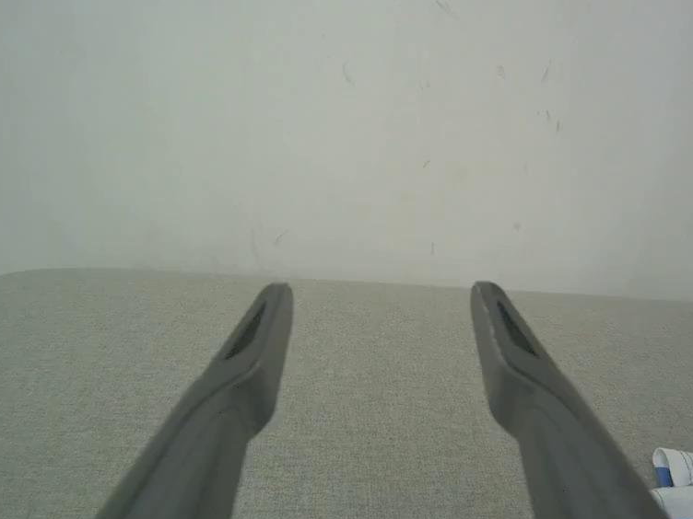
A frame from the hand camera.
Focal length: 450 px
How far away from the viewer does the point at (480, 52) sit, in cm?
The range from the camera to the point at (480, 52) is 56.5 centimeters.
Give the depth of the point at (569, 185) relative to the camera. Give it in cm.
The distance between the lens and the point at (569, 185) is 63.9 centimeters.
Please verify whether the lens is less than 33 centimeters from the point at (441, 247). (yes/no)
no
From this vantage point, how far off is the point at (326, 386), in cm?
Looking through the camera, the point at (326, 386) is about 34.3 centimeters away.
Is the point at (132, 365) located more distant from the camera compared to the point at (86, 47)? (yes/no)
no
